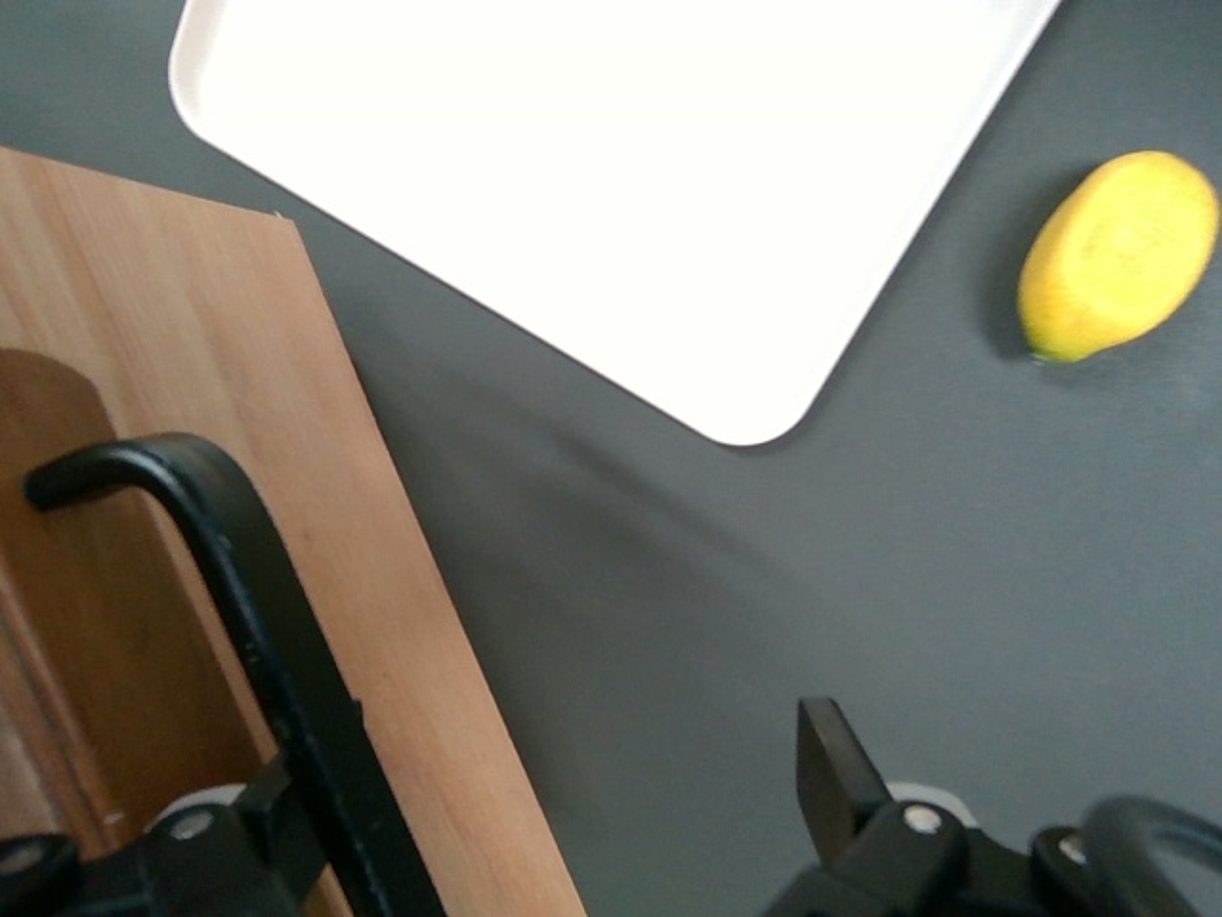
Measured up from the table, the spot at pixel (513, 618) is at 0 inches.
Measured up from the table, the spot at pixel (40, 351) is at 10 inches.
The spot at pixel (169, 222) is 8 inches above the table.
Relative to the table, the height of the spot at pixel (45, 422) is 10 inches.
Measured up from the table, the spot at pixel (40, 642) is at 11 inches.
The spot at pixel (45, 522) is 11 inches above the table.
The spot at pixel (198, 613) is 10 inches above the table.
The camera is 14 inches above the table.
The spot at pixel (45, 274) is 9 inches above the table.
